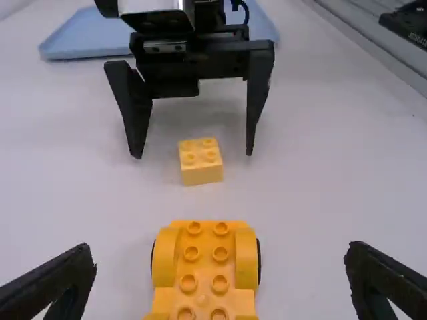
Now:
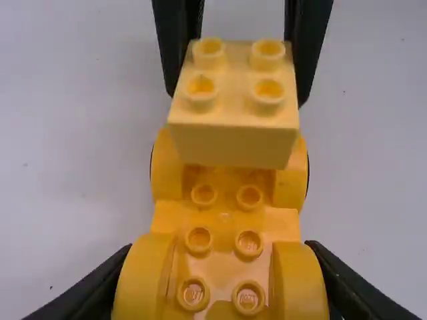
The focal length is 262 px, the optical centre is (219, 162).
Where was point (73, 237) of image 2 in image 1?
[102, 310]
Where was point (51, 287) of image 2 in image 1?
out of view
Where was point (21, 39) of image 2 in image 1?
[51, 153]
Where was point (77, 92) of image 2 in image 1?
[96, 193]
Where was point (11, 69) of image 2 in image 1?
[46, 179]
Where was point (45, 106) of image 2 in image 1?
[73, 207]
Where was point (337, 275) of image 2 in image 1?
on the gripper
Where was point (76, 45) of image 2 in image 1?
[92, 153]
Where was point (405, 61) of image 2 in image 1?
[341, 142]
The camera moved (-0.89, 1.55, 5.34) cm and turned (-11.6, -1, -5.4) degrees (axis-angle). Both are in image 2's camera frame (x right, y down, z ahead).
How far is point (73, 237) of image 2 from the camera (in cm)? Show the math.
Match in image 1: (102, 310)
Lens distortion: small
Corrected for the turn = (102, 310) rotated by (11.6, 1, 5.4) degrees = (107, 236)
Parallax in x = 107 - 73 = 34 px
Pixels from centre = 107 - 219 = -112 px
Depth = (focal length * move right - pixels from centre * move ahead) / parallax = (262 * (-0.89) - (-112) * 5.34) / 34 = (-233.18 - (-598.08)) / 34 = 364.9 / 34 = 10.7 cm
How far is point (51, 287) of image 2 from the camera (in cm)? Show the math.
Match in image 1: out of view, so can't triangulate
Depth by eye ≈ 9.8 cm
